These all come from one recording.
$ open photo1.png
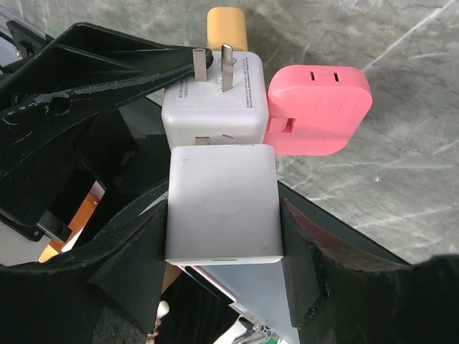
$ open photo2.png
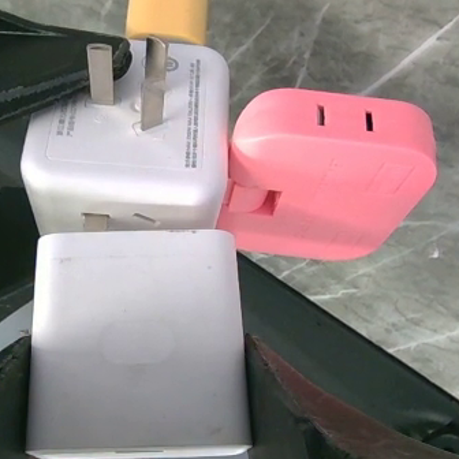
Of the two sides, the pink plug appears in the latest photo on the right.
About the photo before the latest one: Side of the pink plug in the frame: right.
